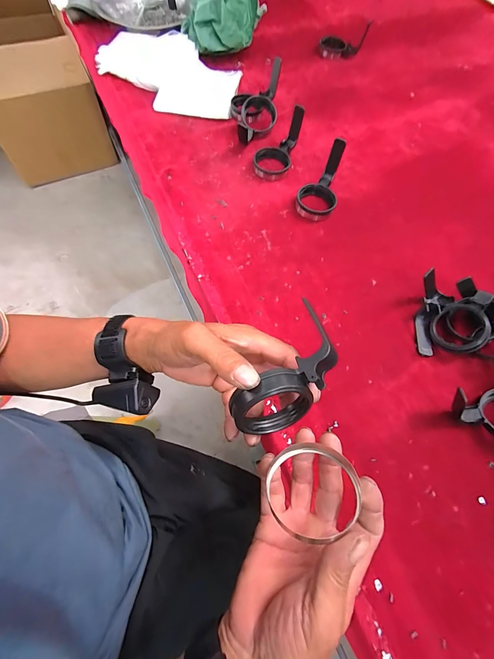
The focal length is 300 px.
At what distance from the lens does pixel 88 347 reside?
303 mm

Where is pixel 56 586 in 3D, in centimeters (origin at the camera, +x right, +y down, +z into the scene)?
(-16.3, 22.0, 25.7)

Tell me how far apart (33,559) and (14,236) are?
1459mm

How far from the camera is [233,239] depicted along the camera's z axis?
0.51 m

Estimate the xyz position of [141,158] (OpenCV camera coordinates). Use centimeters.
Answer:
(-20.6, -33.2, 58.4)

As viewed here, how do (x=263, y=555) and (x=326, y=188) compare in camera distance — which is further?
(x=326, y=188)

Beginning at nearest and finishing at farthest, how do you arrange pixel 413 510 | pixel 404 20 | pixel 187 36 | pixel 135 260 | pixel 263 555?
pixel 263 555 < pixel 413 510 < pixel 187 36 < pixel 404 20 < pixel 135 260

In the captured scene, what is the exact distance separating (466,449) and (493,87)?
2.981 ft

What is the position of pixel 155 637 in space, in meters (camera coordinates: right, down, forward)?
(-0.102, 0.347, 0.338)

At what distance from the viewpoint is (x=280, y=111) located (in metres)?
0.66

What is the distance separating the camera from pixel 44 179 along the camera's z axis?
1.52 m

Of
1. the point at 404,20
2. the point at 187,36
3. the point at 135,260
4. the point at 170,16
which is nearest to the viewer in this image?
the point at 187,36

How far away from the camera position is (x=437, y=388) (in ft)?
1.40

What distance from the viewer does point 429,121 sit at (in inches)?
26.74

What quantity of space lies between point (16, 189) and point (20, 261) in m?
0.41

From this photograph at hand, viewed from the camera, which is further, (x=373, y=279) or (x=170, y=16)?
(x=170, y=16)

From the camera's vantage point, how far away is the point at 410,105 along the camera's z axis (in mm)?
695

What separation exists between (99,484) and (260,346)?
10.13 inches

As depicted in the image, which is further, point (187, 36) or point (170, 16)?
point (170, 16)

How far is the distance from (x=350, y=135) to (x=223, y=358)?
0.66 meters

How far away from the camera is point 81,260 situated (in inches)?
51.54

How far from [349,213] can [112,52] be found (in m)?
0.65

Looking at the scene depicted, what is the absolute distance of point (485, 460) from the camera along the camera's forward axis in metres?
0.39
